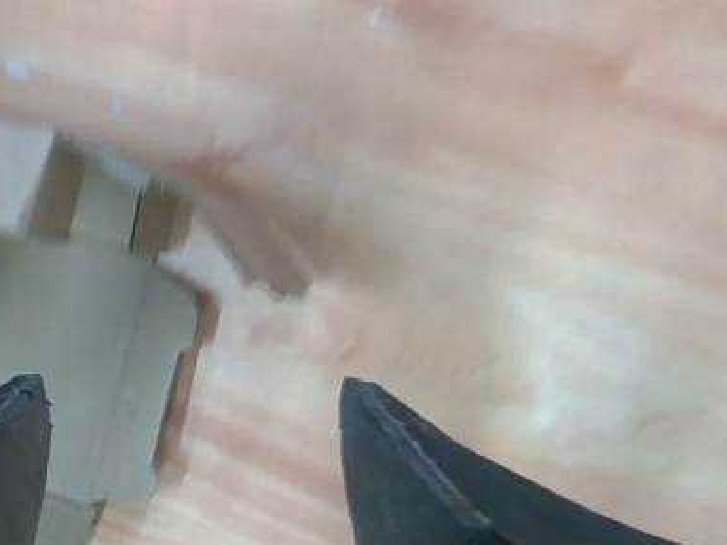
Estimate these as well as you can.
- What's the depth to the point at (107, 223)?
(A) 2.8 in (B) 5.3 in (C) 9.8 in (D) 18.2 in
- (C)
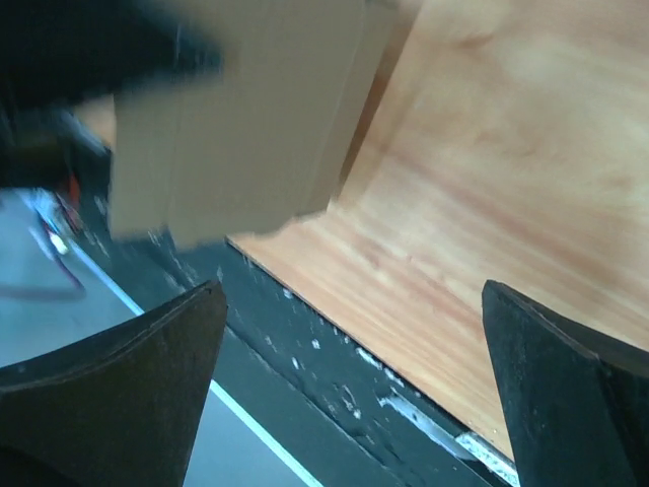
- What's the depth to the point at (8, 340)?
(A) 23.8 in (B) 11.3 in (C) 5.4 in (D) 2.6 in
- (A)
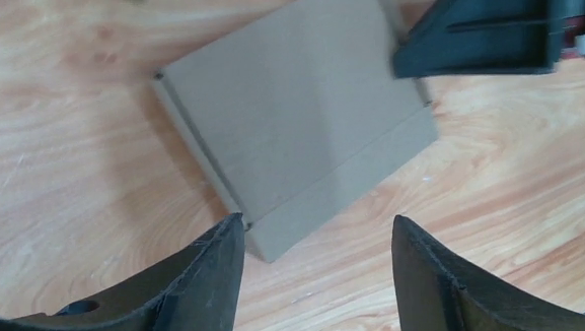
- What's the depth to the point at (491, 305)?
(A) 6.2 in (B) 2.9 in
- (B)
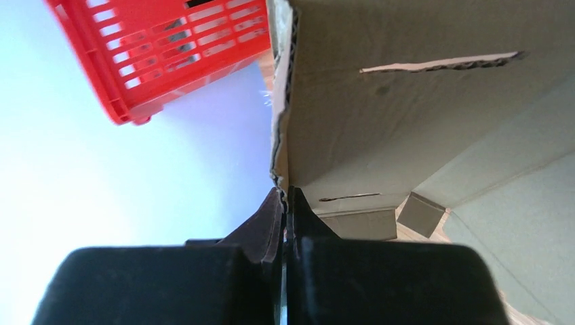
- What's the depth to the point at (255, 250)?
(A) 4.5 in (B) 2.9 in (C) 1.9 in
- (B)
